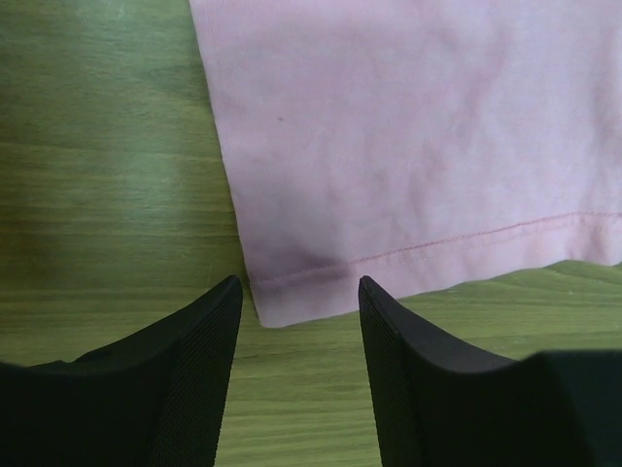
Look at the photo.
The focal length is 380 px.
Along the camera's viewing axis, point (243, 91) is 0.128 m out.
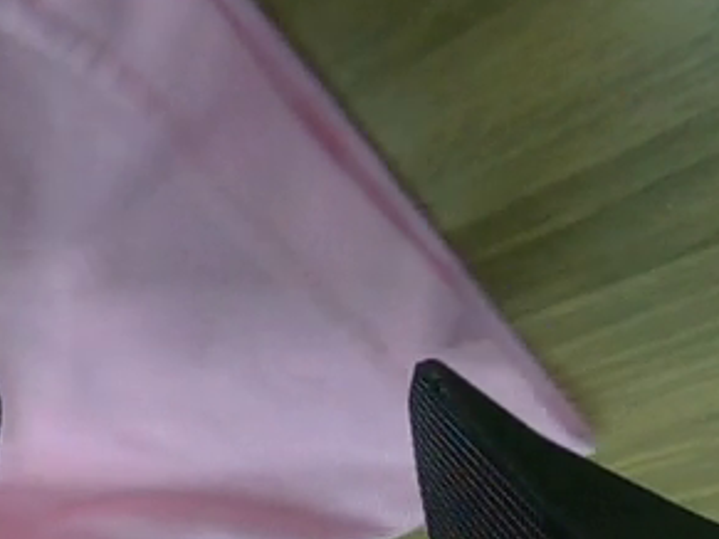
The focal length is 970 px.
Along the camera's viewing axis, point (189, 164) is 0.145 m out.
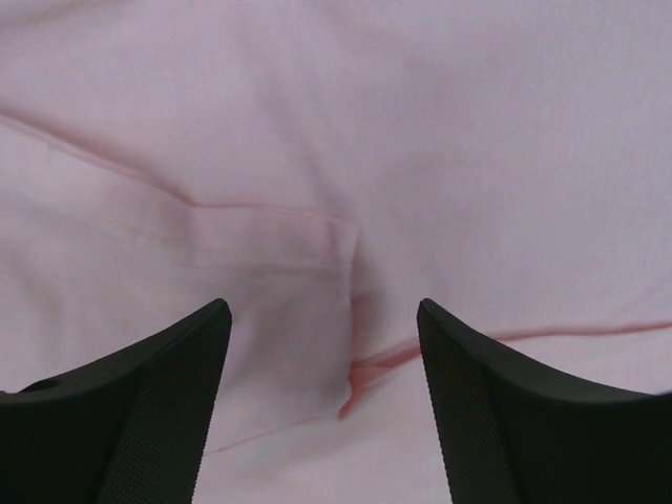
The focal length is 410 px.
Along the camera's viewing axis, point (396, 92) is 0.164 m out.
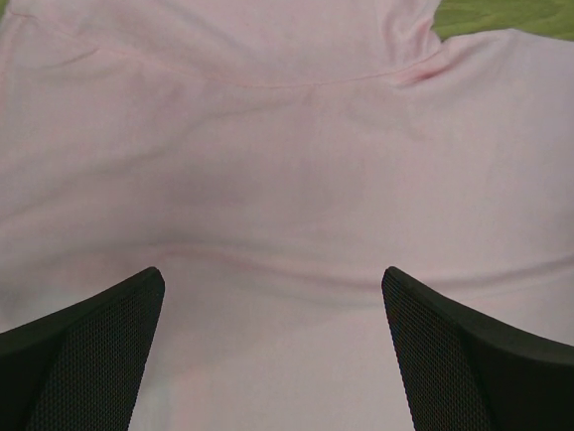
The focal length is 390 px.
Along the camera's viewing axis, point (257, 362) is 0.227 m out.
